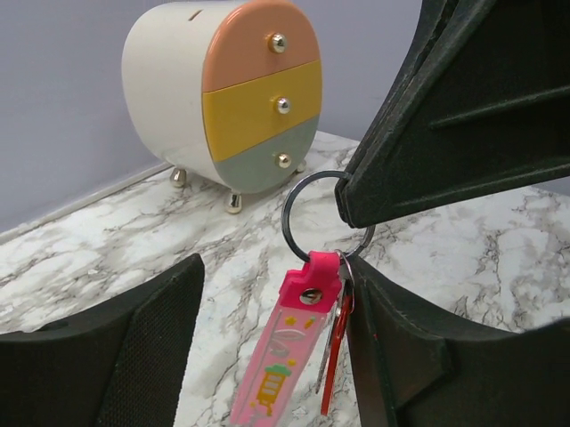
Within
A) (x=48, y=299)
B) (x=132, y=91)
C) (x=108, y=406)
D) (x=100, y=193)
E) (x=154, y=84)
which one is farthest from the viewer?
(x=100, y=193)

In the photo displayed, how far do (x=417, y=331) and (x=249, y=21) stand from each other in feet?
1.29

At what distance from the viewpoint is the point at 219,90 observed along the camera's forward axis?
0.37 m

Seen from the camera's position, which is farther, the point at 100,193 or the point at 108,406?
the point at 100,193

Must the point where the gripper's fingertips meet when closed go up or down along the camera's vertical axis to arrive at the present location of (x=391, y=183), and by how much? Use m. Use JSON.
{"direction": "up", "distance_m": 0.029}

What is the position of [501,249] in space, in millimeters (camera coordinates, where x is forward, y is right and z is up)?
(418, 258, -38)

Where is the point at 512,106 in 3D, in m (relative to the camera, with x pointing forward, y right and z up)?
(0.099, 0.064, 0.032)

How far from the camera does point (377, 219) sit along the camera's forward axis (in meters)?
0.10

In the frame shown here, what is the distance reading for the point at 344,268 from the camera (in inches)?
4.80

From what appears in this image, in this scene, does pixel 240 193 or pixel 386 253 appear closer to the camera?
pixel 386 253

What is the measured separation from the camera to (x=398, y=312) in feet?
0.27

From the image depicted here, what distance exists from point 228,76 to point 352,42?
37.2 centimetres

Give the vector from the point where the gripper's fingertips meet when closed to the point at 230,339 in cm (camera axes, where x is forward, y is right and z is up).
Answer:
(17.3, -4.6, -9.4)

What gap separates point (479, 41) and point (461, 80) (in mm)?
12

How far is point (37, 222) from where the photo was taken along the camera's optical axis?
484mm

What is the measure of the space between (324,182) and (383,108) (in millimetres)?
443

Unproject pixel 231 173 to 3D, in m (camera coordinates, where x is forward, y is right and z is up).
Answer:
(0.436, -0.071, 0.056)

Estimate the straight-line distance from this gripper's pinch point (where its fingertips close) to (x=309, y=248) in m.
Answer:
0.28

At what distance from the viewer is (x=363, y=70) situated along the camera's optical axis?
2.169 feet

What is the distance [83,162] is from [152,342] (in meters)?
0.53

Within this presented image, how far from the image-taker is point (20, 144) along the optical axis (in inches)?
18.13

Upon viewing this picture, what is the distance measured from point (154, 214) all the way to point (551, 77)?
1.554 ft

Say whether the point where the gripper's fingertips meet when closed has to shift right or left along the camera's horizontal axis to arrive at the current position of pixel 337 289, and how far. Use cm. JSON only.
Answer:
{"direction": "right", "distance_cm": 2.4}

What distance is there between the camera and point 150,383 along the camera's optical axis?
0.298 feet

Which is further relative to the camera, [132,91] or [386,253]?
[132,91]

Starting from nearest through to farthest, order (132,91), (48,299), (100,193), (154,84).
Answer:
(48,299) < (154,84) < (132,91) < (100,193)

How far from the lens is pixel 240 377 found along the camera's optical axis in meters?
0.29
